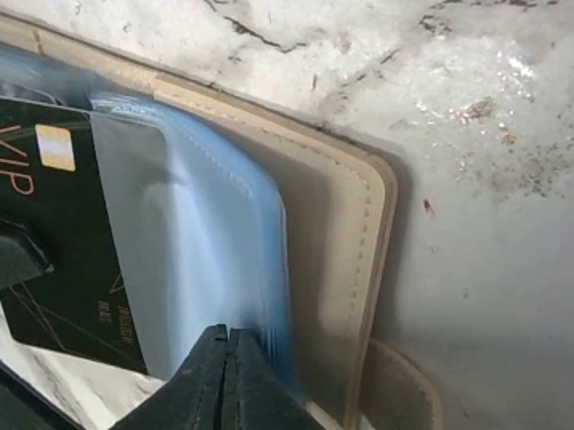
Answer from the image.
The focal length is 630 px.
Forward distance along the gripper's axis, fingertips to the dark VIP credit card? Report lengths in millimetres. Use a full sentence. Answer: The along-axis distance from the fingertips to the dark VIP credit card works out to 35mm.
Is the dark VIP credit card rightward of where the gripper currently is? Answer: no
